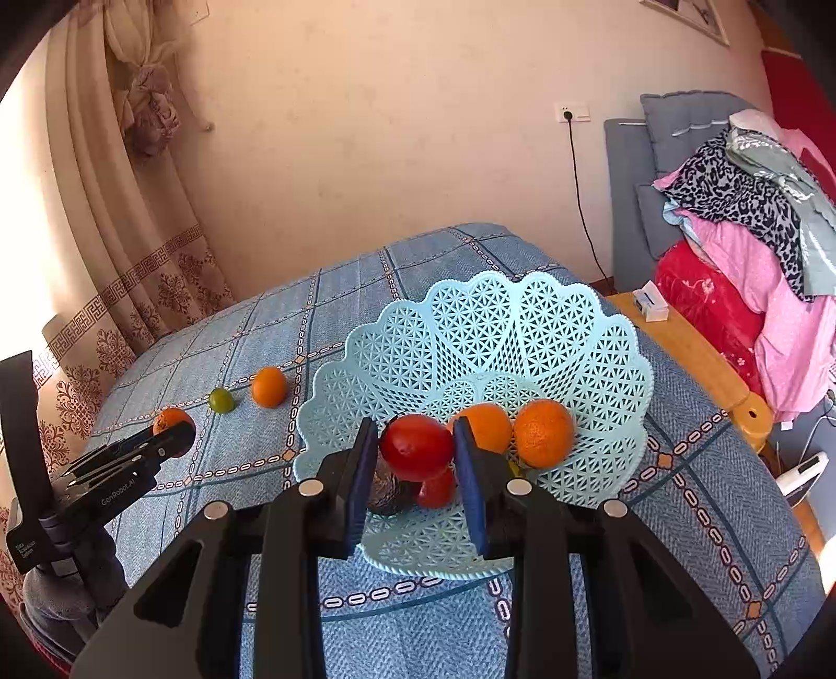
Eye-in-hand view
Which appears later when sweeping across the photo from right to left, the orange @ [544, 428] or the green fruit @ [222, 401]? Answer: the green fruit
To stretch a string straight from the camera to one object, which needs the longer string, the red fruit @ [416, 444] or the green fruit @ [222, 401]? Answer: the green fruit
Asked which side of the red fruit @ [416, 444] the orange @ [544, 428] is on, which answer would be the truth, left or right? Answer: right
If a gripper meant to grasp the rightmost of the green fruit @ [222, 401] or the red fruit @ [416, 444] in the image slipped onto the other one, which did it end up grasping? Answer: the green fruit
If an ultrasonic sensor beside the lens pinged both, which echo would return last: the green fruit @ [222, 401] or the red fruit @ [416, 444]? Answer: the green fruit
